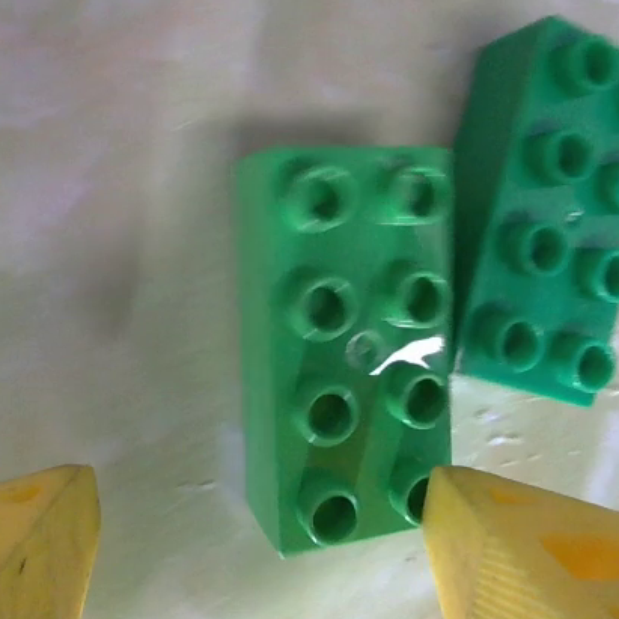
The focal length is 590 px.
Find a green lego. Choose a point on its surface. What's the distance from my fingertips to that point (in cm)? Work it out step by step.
Where the fingertips would meet: at (261, 458), depth ≈ 9.5 cm
Green lego: at (342, 228), depth ≈ 9.1 cm
Forward = object depth - fingertip depth = 9.1 - 9.5 = -0.4 cm
Right of the fingertips ≈ 1.2 cm
Down from the fingertips ≈ -3.7 cm
Total distance = sqrt(forward^2 + right^2 + down^2) = sqrt((-0.4)^2 + 1.2^2 + (-3.7)^2) = 3.9 cm
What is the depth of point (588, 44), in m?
0.099
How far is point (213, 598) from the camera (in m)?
0.109
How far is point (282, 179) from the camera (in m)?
0.089
